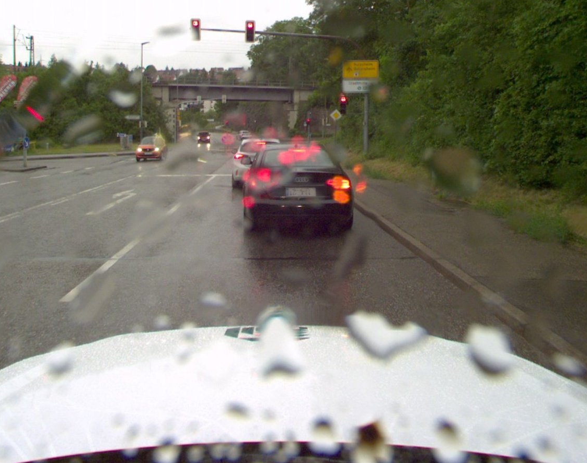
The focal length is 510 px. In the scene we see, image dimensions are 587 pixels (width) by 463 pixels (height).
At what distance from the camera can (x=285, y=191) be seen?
24.9 feet

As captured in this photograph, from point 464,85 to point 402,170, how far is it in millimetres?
4311

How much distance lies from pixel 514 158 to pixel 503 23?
3113 mm

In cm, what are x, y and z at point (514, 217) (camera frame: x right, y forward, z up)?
(346, 839, 28)

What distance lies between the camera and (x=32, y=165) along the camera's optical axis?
27417mm

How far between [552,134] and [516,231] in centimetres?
233

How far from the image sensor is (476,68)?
1228cm

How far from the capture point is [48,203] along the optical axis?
1135 centimetres

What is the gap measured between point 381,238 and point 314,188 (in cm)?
119

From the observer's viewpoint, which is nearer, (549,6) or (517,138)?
(549,6)

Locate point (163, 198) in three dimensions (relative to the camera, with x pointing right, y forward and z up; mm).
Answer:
(-3160, 12075, 810)

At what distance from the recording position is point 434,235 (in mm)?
7414

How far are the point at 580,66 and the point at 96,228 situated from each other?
8388 mm

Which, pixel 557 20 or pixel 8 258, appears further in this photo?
pixel 557 20

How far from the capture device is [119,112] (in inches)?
2473

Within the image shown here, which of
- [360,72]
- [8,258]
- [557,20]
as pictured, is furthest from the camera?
[360,72]

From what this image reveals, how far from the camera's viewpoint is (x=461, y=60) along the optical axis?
1265cm

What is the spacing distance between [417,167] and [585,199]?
25.7ft

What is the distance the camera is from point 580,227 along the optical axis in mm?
7614

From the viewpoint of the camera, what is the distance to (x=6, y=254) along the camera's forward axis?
652 cm

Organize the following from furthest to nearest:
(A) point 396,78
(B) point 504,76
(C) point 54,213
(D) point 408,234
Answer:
(A) point 396,78, (B) point 504,76, (C) point 54,213, (D) point 408,234

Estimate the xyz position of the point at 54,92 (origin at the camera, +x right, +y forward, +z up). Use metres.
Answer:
(-29.61, 58.47, 16.79)
